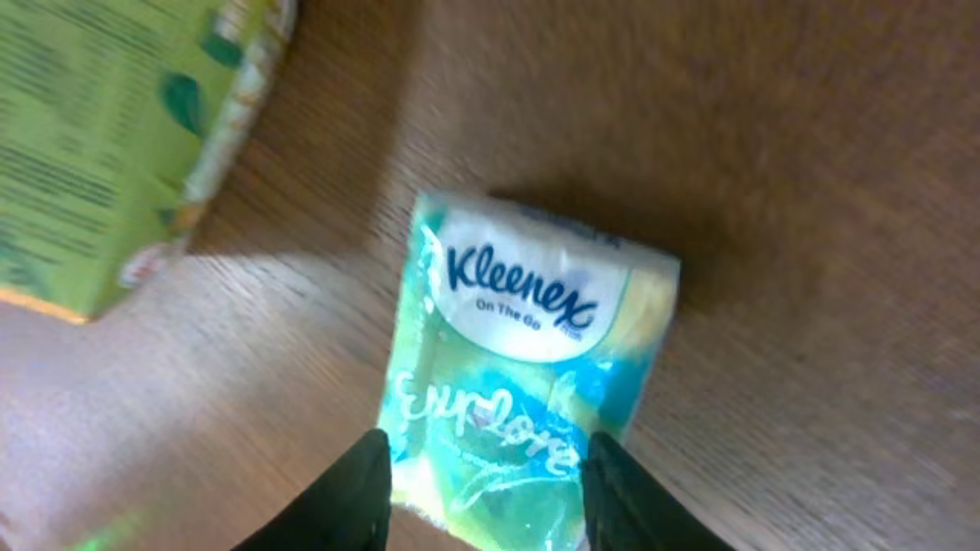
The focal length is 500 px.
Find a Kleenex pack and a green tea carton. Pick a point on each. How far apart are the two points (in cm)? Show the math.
Kleenex pack: at (521, 368), depth ≈ 9.3 cm
Green tea carton: at (106, 138), depth ≈ 10.7 cm
Gap in the image plane ≈ 10.1 cm
Depth gap = 10.7 - 9.3 = 1.4 cm
Total distance = √(gap in the image plane² + depth gap²) = √(10.1² + 1.4²) = 10.2 cm
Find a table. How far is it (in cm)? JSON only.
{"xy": [797, 182], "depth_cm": 9.8}
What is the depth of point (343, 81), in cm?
13.1
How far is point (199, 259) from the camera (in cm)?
16.7
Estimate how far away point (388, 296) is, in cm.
14.0
